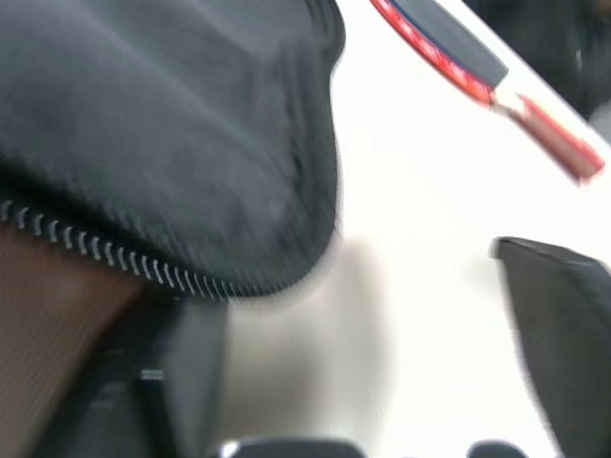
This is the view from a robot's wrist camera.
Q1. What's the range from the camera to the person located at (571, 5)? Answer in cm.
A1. Approx. 82.5 centimeters

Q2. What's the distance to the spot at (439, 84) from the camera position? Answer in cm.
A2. Approx. 32.0 centimeters

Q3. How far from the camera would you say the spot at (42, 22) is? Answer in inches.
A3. Approx. 4.2 inches

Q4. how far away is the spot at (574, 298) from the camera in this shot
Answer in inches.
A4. Approx. 2.8 inches

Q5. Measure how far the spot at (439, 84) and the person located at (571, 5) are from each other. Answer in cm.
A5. Approx. 71.3 centimeters

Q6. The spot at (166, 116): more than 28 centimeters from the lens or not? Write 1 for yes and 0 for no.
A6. 0

